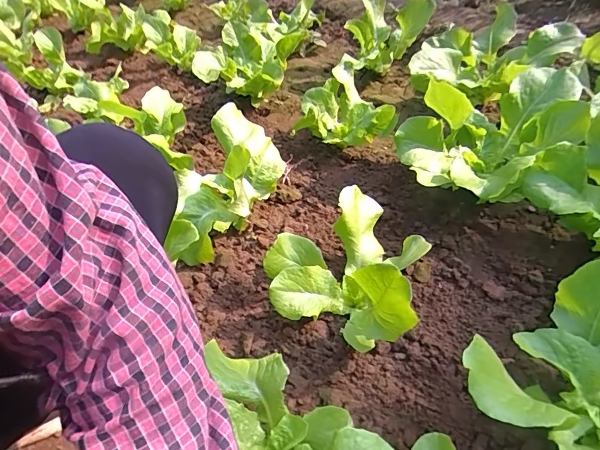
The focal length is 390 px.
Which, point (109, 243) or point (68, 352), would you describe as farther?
point (109, 243)

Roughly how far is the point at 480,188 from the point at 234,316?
0.43 metres

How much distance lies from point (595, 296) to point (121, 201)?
20.55 inches

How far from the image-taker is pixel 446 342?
565 mm

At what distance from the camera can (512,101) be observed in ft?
2.33

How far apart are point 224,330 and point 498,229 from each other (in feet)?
1.69

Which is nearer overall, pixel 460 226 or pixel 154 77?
pixel 460 226

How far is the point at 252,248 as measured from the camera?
0.70 m

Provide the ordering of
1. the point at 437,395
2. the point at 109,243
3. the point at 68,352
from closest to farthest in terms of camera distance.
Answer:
the point at 68,352 < the point at 109,243 < the point at 437,395

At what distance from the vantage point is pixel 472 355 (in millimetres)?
406

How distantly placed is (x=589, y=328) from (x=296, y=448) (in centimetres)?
38.2

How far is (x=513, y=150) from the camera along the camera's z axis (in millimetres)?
717

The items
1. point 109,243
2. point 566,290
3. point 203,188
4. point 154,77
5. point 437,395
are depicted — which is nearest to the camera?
point 109,243

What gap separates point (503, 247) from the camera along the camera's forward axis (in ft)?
2.21

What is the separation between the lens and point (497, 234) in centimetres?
69.9

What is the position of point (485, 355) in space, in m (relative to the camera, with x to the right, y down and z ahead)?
(0.202, 0.142, 0.420)

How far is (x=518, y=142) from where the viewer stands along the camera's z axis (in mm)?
713

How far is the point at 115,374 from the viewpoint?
26.2 cm

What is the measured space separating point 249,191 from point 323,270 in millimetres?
235

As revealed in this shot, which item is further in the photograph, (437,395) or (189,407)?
(437,395)

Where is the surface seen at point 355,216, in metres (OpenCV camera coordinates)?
(0.087, -0.013, 0.604)

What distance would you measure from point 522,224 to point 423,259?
21.2 cm

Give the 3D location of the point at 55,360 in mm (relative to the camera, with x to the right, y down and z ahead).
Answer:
(-164, 91, 259)
